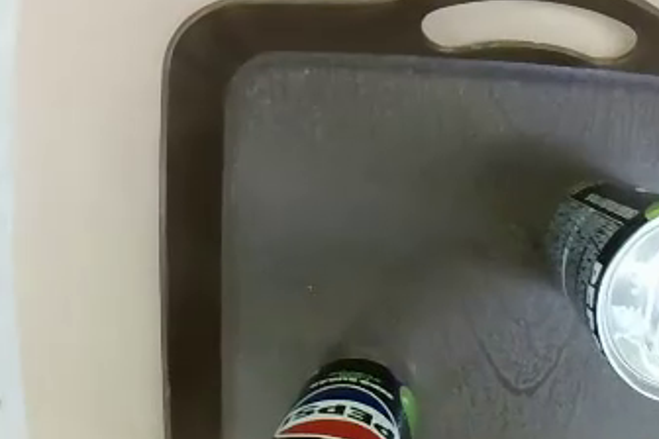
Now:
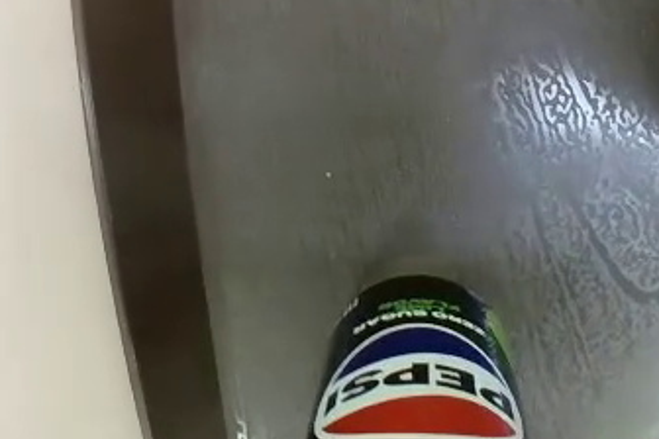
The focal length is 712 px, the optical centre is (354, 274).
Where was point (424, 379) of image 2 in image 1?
[341, 412]
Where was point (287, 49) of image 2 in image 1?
[293, 203]
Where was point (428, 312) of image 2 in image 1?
[358, 379]
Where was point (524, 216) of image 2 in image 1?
[436, 328]
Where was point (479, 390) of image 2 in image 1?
[373, 424]
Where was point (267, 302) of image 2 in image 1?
[262, 366]
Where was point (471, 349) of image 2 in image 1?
[377, 403]
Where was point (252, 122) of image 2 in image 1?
[265, 247]
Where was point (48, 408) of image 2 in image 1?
[98, 421]
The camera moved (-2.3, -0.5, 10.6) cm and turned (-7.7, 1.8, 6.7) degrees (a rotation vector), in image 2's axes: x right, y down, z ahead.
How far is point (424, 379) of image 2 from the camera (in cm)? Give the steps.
In image 1: (341, 412)
Lens distortion: small
With the camera's turn undone = (341, 412) rotated by (7.7, -1.8, -6.7) degrees = (329, 317)
Parallax in x = 329 - 424 = -95 px
Pixels from centre = 329 - 354 = -25 px
Depth = (focal length * move right - pixels from centre * move ahead) / parallax = (712 * (-2.3) - (-25) * 10.6) / (-95) = (-1637.6 - (-265)) / (-95) = -1372.6 / (-95) = 14.4 cm
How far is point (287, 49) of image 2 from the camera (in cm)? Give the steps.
In image 1: (293, 203)
Lens distortion: too large to triangulate
Estimated depth ~ 18.7 cm
